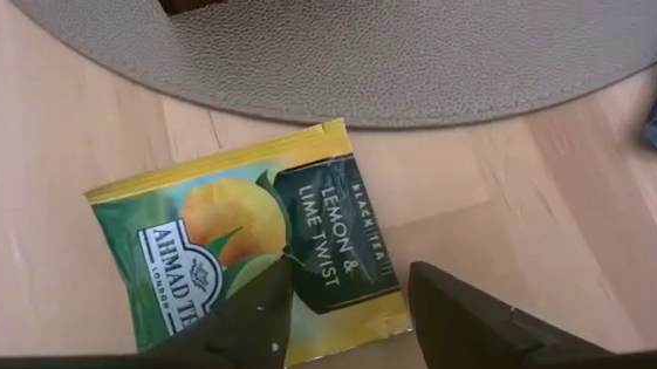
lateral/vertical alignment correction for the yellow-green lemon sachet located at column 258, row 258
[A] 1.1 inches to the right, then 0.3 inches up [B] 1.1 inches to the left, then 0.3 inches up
B
